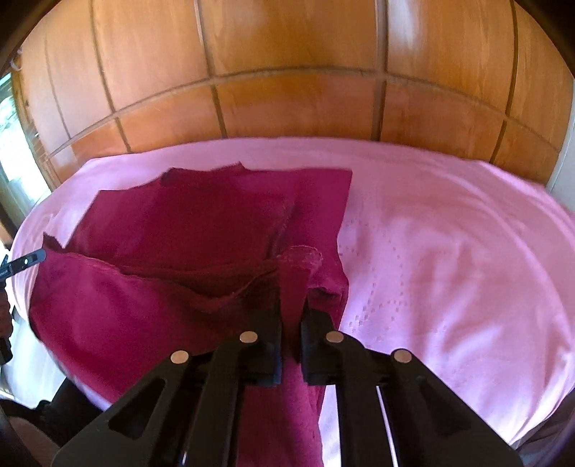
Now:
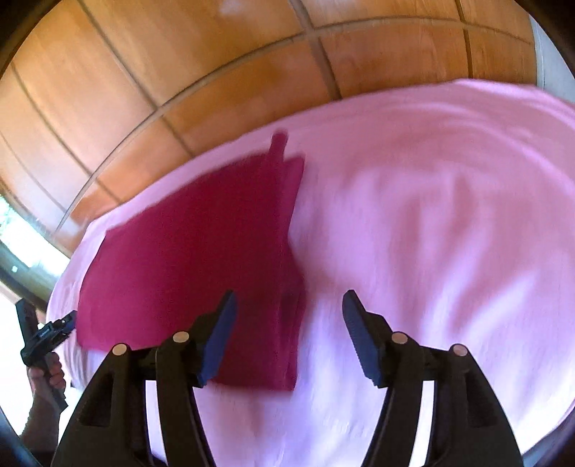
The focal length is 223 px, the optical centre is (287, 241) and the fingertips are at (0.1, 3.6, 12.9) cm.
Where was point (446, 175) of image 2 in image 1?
[458, 240]
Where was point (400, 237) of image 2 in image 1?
[419, 275]
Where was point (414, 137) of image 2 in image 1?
[439, 202]
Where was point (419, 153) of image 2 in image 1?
[441, 216]
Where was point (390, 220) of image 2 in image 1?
[413, 260]
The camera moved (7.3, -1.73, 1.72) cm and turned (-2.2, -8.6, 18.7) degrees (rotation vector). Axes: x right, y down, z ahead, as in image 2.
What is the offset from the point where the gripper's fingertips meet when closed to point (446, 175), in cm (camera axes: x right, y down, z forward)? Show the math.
In image 1: (458, 240)
Lens distortion: too large to triangulate
Depth ≈ 15.7 cm
Right of the camera ≈ 14.4 cm
Down from the camera ≈ -6.0 cm
From the fingertips = (right, down, depth) - fingertips = (14.4, -6.0, 15.7) - (0.1, 3.6, 12.9) = (14.3, -9.6, 2.8) cm
Between the fingers? no
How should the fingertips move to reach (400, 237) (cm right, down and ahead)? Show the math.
In image 1: (419, 275)
Lens distortion: too large to triangulate
Depth ≈ 14.8 cm
Right of the camera ≈ 8.3 cm
Down from the camera ≈ -0.3 cm
From the fingertips = (right, down, depth) - fingertips = (8.3, -0.3, 14.8) - (0.1, 3.6, 12.9) = (8.2, -3.9, 1.9) cm
Between the fingers? no
